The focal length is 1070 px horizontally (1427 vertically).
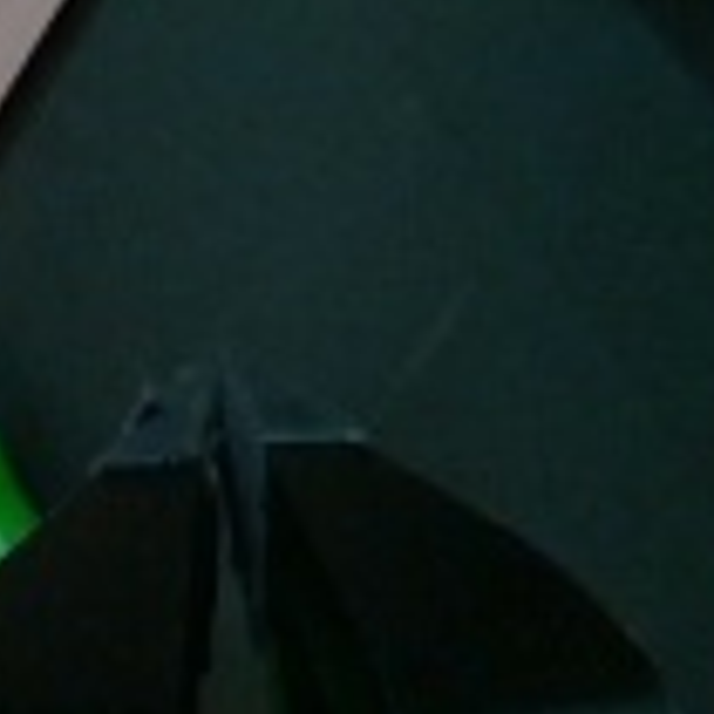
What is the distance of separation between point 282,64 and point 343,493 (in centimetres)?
19.5

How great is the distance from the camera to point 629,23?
27.7 centimetres

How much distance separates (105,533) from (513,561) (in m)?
0.036

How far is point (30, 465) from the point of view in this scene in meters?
0.298

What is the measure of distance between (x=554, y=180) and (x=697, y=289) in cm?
3.9

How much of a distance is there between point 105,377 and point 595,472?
13.1cm

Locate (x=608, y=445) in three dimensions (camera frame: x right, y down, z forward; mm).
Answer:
(60, 16, 278)

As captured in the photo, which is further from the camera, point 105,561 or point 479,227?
point 479,227

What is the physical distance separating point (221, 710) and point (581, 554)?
100 millimetres

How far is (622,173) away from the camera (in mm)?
277

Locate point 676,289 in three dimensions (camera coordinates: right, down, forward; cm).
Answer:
(7.6, -1.3, 27.6)

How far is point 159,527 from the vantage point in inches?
3.88

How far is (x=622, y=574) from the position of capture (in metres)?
0.277

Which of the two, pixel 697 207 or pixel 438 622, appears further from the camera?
pixel 697 207

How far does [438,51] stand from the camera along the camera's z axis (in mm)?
283

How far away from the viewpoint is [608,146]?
10.93 inches

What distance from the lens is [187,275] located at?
0.962 feet

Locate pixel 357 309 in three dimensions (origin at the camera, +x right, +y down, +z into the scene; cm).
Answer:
(-0.1, -1.0, 28.7)

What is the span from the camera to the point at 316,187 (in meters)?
0.288

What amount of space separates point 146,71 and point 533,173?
0.106 m

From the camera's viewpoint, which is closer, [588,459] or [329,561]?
[329,561]
